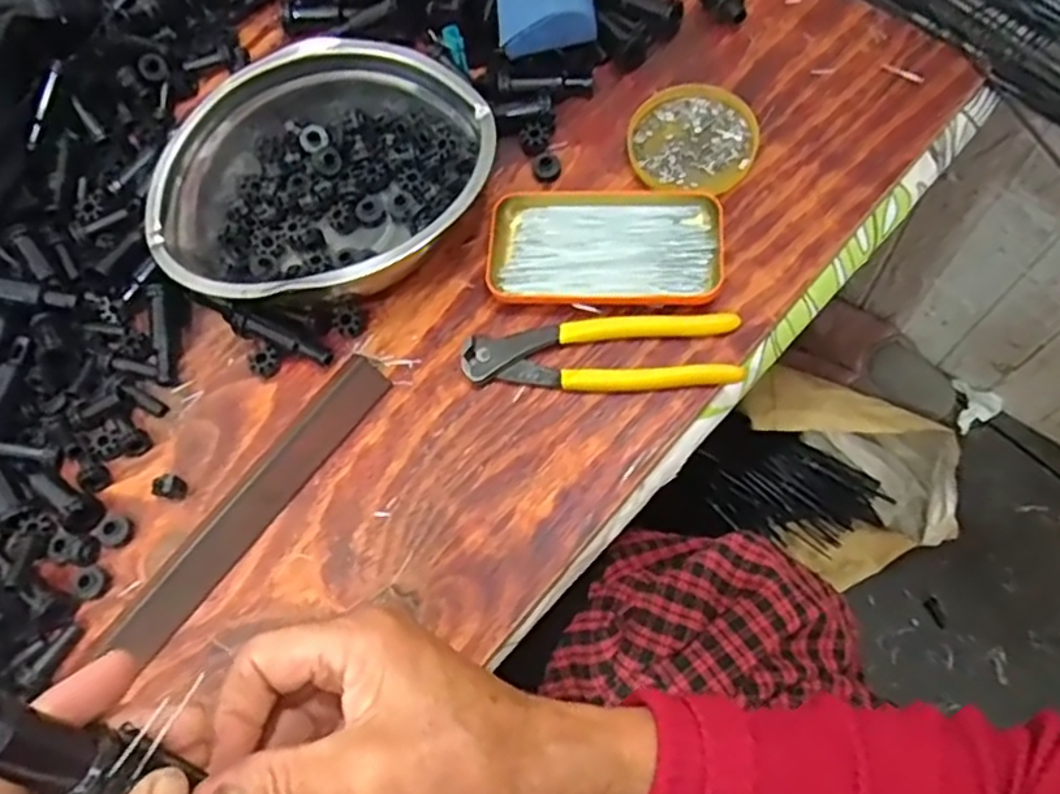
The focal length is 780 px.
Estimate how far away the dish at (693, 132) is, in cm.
51.8
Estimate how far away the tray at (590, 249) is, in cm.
48.7
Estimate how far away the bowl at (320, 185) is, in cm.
49.7
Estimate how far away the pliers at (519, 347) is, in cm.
46.5
